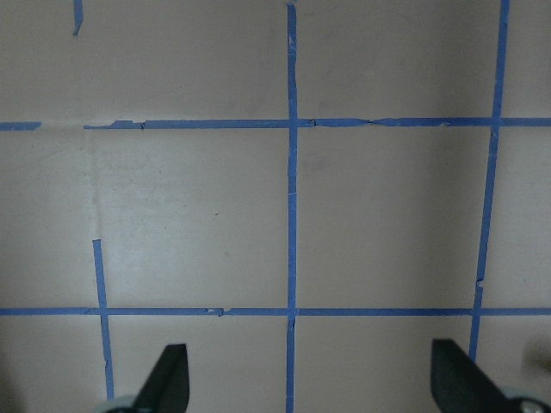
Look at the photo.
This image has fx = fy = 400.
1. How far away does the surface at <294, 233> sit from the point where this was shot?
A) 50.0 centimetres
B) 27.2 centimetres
A
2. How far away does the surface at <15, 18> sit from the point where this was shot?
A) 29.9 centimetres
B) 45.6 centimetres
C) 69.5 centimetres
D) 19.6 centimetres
B
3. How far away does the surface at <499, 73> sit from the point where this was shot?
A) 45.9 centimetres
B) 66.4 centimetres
A
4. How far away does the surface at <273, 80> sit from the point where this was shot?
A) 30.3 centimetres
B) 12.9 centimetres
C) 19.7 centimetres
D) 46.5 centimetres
D
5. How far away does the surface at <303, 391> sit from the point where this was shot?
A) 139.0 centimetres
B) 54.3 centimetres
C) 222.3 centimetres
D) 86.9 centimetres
B
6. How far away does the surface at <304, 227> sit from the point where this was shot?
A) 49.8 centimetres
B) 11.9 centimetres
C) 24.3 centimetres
A
